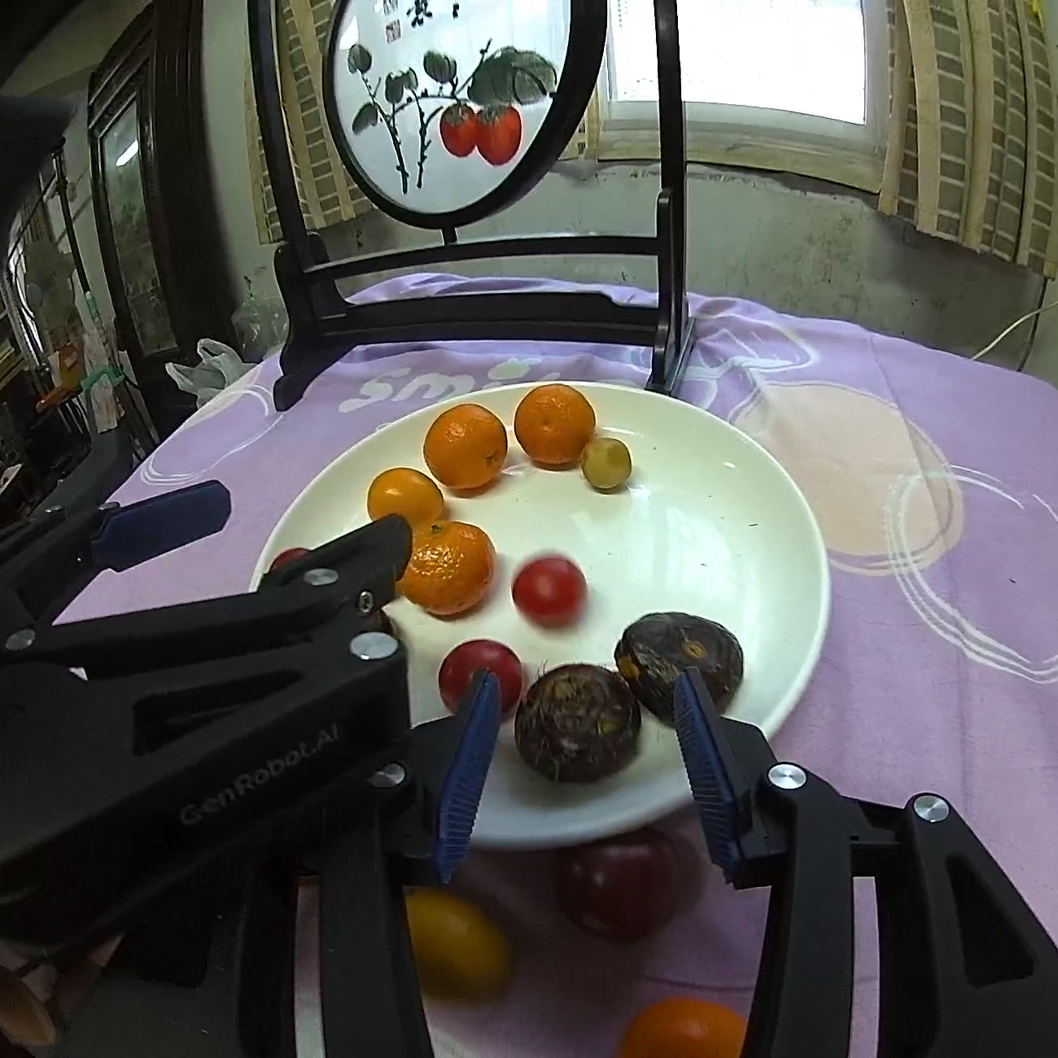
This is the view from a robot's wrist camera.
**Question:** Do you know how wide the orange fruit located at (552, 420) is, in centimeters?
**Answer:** 4.3 cm

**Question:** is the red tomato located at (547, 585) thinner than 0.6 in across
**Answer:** No

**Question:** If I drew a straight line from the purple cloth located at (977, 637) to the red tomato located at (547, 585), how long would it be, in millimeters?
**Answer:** 198 mm

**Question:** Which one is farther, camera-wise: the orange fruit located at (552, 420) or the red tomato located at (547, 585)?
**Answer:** The orange fruit

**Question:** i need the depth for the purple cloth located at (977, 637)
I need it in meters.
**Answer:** 0.179 m

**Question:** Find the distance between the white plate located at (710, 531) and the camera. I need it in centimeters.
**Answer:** 23.7 cm

